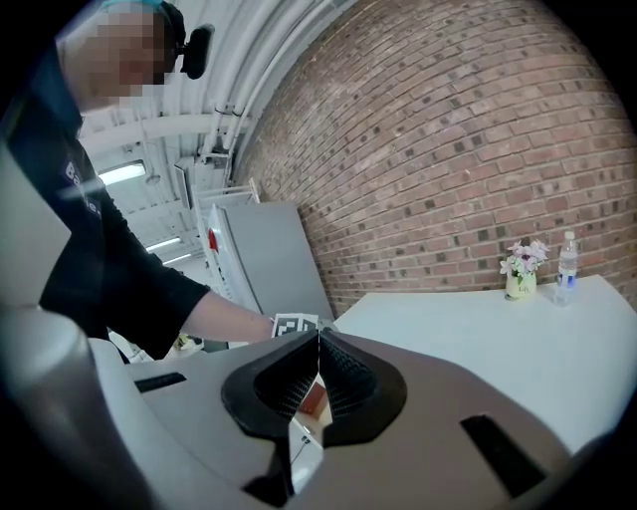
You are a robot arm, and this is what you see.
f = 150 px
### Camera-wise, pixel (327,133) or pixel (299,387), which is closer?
pixel (299,387)

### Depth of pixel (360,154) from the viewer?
67.0 centimetres

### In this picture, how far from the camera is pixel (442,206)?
50.1 centimetres

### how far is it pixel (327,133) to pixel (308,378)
104.8 centimetres

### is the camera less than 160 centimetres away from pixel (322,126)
yep

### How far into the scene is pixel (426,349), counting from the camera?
36.0 centimetres

